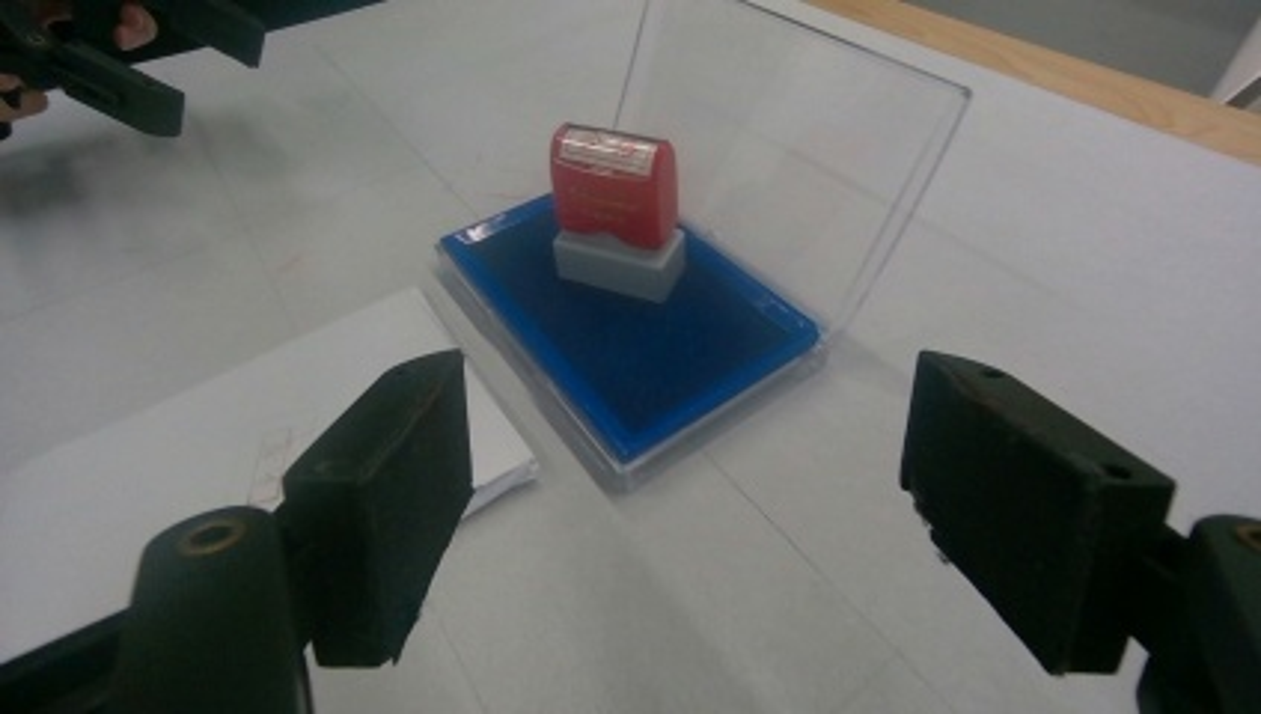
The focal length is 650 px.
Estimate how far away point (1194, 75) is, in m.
1.479
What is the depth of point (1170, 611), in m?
0.063
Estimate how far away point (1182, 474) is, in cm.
19.0
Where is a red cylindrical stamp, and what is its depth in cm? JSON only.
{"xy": [614, 174], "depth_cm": 20.3}
